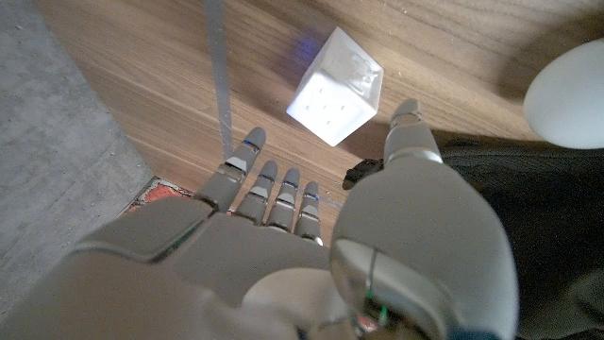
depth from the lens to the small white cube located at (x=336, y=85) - 146 millimetres
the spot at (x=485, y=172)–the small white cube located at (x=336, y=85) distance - 186 millimetres
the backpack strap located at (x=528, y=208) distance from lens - 215 millimetres
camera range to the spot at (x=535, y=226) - 201 millimetres
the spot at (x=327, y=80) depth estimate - 146 millimetres
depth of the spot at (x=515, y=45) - 143 millimetres
